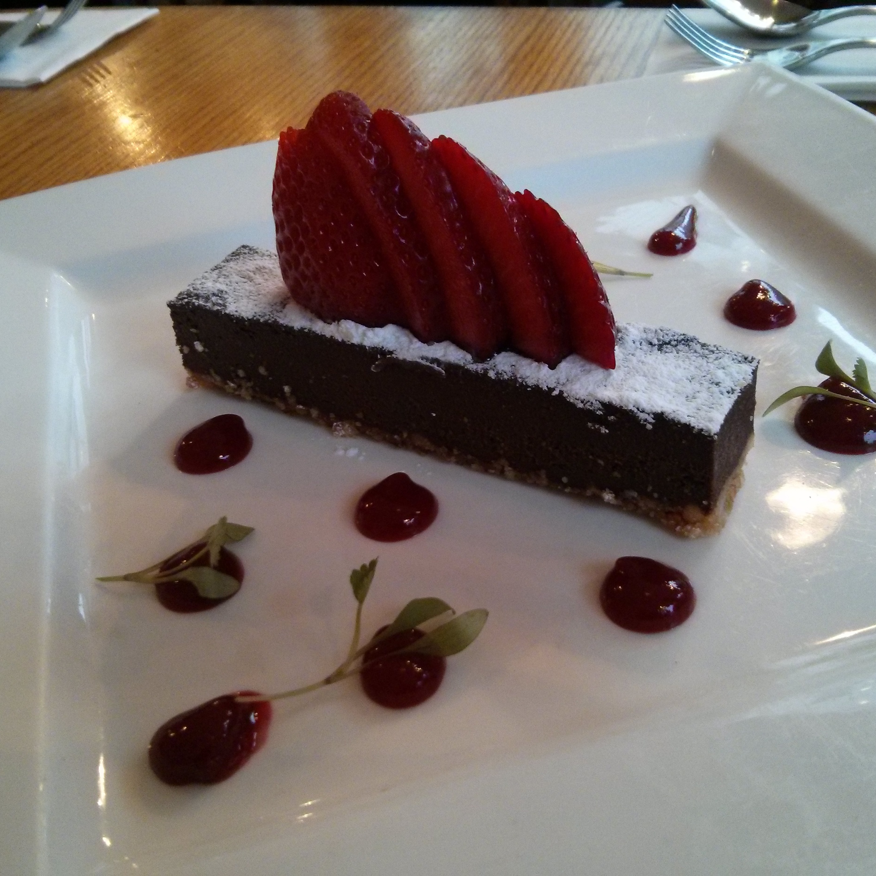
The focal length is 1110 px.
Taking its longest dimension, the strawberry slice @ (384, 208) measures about 5.0 cm.
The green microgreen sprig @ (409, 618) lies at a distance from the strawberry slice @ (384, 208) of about 7.6 cm.
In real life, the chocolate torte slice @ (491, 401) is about 11.2 cm long.
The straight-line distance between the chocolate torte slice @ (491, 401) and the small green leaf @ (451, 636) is 5.3 cm.
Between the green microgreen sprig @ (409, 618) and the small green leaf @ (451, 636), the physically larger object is the green microgreen sprig.
